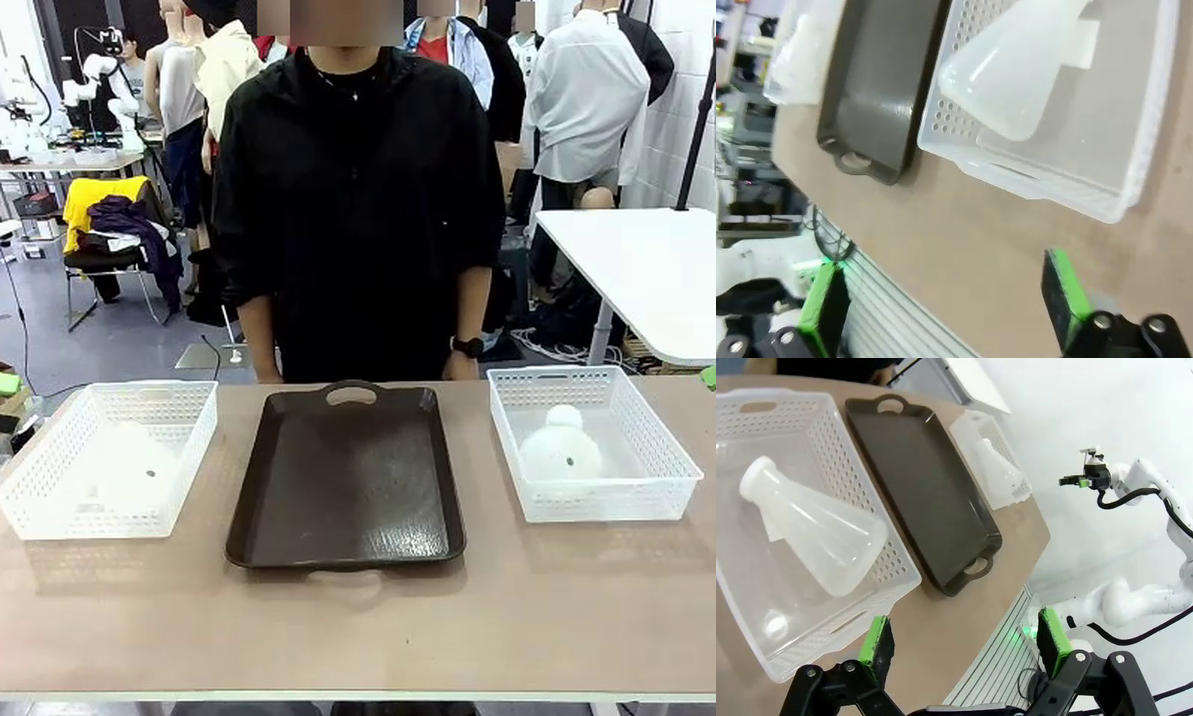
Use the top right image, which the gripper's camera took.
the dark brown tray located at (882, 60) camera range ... 53.1cm
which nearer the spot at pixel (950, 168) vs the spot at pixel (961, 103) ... The spot at pixel (961, 103)
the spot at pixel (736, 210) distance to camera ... 248.5cm
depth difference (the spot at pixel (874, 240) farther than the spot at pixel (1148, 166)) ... 27.3cm
